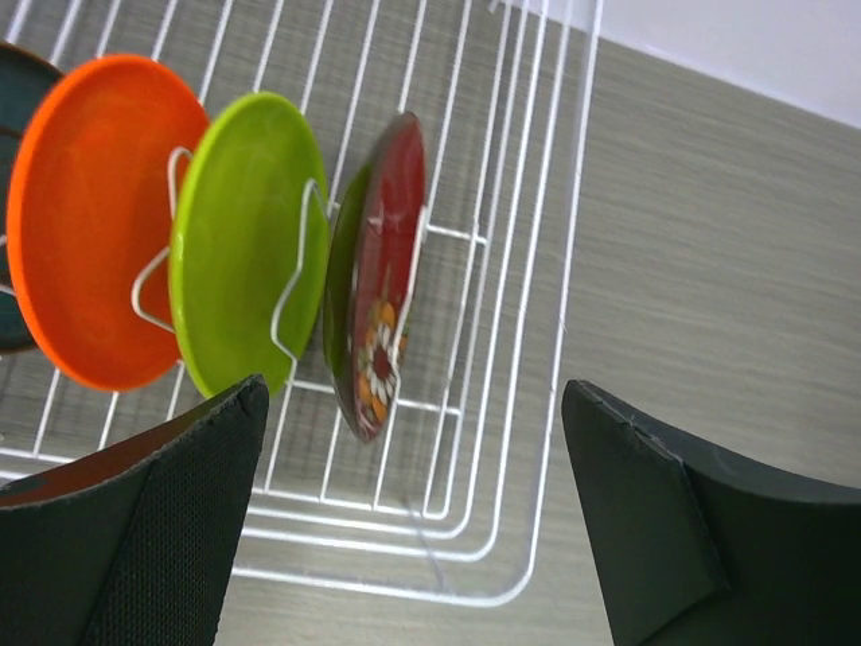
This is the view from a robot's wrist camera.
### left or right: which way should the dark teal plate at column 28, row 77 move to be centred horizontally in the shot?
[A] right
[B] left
[A]

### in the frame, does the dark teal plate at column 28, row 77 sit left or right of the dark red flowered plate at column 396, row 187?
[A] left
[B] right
[A]

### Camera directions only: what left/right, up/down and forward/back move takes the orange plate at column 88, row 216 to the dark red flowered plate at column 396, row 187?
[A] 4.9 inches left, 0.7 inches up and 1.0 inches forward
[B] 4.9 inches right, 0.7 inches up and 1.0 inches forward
[B]

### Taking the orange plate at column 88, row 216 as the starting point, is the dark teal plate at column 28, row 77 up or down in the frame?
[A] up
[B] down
[A]

